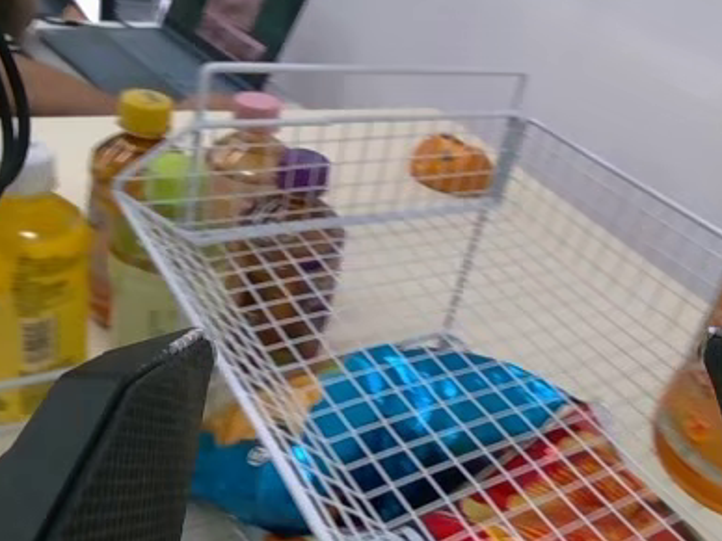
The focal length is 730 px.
**Question:** Range to the spot at x=64, y=343? No need to be exact.
**Answer:** Around 0.39 metres.

**Question:** Range to the spot at x=265, y=144? No need to be exact.
**Answer:** Around 0.42 metres.

**Question:** Range to the spot at x=384, y=527? No need to be exact.
**Answer:** Around 0.29 metres.

**Question:** Range to the spot at x=456, y=322? No need to be exact.
**Answer:** Around 0.56 metres.

**Question:** Range to the spot at x=160, y=534? No need to be exact.
**Answer:** Around 0.08 metres.

